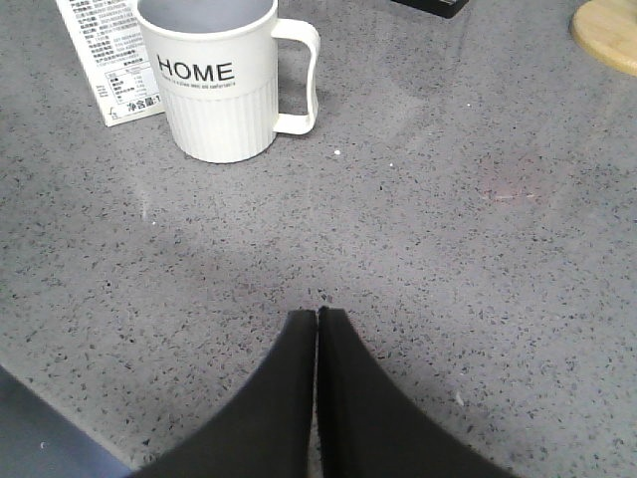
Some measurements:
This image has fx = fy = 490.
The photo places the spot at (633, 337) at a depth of 0.26m.
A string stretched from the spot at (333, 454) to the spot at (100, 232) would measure 0.26m.
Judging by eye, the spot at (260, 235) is 0.30m from the camera.
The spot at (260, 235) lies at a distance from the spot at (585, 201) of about 0.22m.
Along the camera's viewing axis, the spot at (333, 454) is 0.07m out.
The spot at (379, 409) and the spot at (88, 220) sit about 0.27m from each other.
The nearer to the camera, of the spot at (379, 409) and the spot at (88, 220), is the spot at (379, 409).
